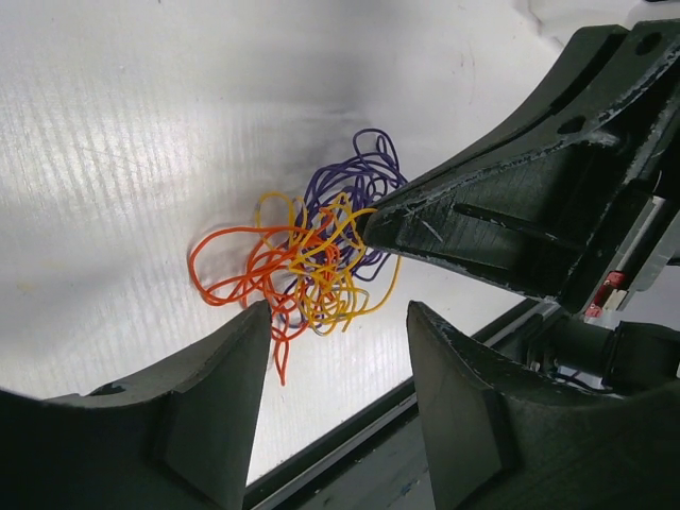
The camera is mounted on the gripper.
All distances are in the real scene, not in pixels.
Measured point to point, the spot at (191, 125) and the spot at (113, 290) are 7.4 centimeters apart.
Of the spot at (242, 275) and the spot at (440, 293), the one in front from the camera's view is the spot at (242, 275).
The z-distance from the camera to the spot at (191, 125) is 17.3 centimeters.
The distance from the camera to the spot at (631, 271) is 14.8 centimeters.
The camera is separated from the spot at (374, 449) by 30.9 centimeters.
